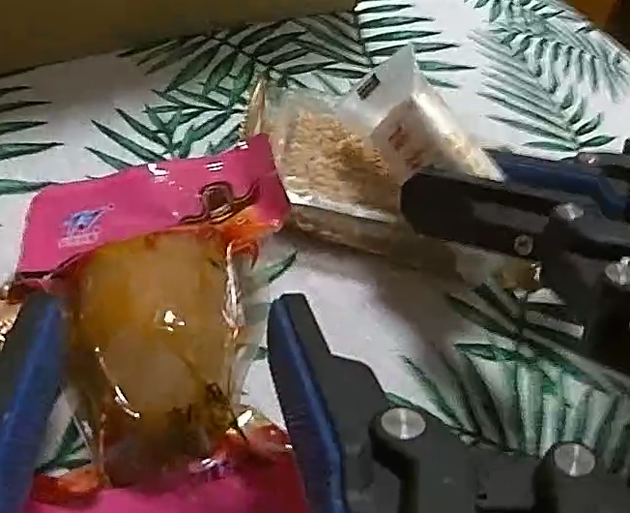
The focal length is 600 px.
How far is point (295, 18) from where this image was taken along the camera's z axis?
261mm

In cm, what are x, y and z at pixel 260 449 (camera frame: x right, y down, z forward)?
(-1.0, 4.3, 12.8)

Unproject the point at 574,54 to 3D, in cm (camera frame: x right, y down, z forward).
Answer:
(16.3, -11.1, 32.2)

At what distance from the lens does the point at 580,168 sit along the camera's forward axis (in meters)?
0.157

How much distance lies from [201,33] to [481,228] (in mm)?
153

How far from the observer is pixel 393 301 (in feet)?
0.599

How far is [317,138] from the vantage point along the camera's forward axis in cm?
18.7

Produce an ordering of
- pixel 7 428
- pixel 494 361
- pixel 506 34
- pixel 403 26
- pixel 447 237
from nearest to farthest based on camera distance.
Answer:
pixel 7 428, pixel 447 237, pixel 494 361, pixel 403 26, pixel 506 34

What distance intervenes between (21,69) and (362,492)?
196 millimetres

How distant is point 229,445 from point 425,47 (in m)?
0.220

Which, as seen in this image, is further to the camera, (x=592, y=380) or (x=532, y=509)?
(x=592, y=380)

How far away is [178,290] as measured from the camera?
0.400 feet

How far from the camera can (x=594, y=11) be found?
1.210 meters

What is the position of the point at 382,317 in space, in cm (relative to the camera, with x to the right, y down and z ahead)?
(2.0, 1.9, 17.8)

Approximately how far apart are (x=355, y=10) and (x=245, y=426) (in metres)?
0.225

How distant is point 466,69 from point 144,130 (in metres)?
0.163

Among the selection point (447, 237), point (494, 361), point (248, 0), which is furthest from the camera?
point (248, 0)

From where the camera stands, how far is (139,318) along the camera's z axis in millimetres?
117

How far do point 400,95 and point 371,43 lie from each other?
11.8 cm

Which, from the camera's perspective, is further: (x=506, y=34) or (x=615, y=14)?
(x=615, y=14)

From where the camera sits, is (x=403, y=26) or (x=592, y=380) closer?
(x=592, y=380)

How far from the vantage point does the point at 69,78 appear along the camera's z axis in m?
0.203

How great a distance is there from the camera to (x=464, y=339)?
0.181m
